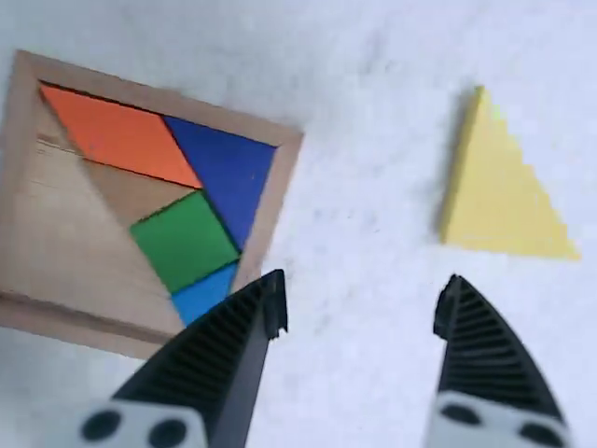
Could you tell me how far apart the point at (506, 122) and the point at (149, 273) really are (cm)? ~18.3 cm
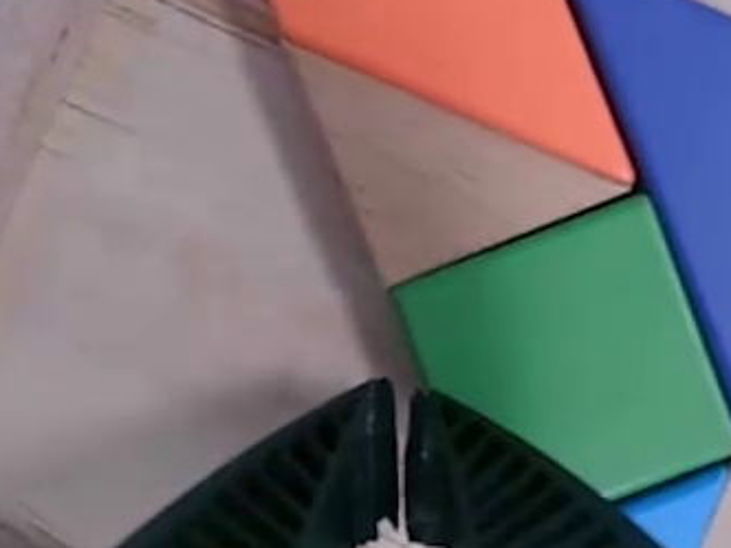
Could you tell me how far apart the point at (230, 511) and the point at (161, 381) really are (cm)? ~3.7 cm
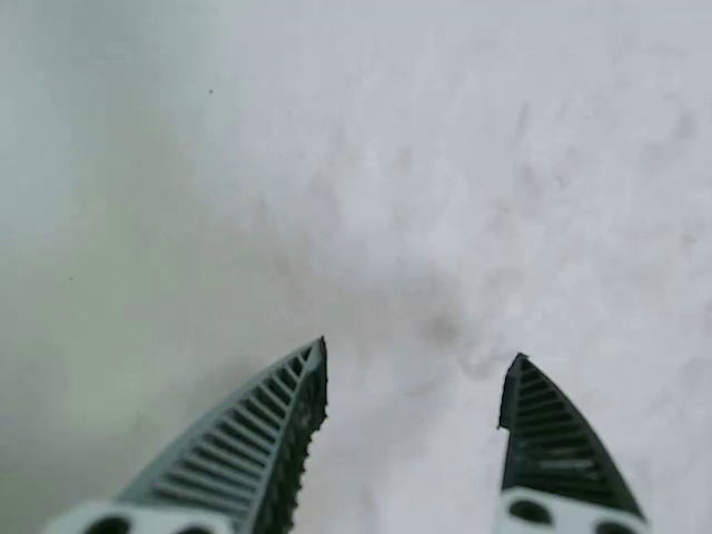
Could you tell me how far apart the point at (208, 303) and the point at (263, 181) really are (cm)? ~3.9 cm
